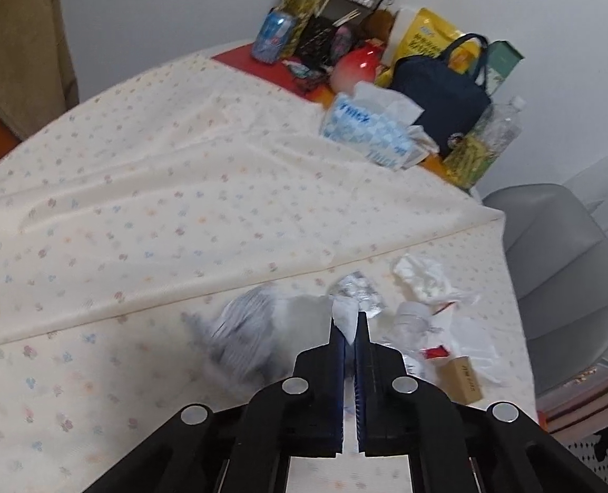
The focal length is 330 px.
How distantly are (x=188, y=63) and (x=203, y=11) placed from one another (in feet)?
1.938

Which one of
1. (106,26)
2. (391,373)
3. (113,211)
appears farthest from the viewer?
(106,26)

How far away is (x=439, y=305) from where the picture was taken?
31.3 cm

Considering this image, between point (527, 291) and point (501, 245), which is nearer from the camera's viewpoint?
point (501, 245)

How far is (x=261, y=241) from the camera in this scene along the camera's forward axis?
0.965 feet

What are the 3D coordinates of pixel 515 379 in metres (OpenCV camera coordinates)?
(0.252, 0.166, 0.310)

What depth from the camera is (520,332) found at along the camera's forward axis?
0.380 metres

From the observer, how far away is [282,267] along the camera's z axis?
274 millimetres

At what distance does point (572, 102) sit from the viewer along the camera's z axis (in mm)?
733

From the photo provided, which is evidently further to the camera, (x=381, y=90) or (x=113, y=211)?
(x=381, y=90)

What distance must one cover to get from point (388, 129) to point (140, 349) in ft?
1.438

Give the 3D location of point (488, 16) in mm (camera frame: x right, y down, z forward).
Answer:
(522, -692, 663)

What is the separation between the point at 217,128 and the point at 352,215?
0.198 metres

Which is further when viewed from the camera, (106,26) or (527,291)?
(106,26)

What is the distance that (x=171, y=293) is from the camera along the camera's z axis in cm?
22.0

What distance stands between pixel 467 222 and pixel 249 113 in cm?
37.7

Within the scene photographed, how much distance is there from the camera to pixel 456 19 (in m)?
0.703

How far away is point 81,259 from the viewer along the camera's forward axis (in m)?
0.207

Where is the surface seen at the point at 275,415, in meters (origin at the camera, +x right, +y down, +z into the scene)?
(-0.008, 0.039, 0.068)

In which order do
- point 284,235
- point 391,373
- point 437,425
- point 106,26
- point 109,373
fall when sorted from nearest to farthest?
point 437,425, point 391,373, point 109,373, point 284,235, point 106,26

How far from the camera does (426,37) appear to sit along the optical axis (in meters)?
0.642

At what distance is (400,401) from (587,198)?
1.378m

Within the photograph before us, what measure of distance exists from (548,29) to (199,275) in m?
1.136
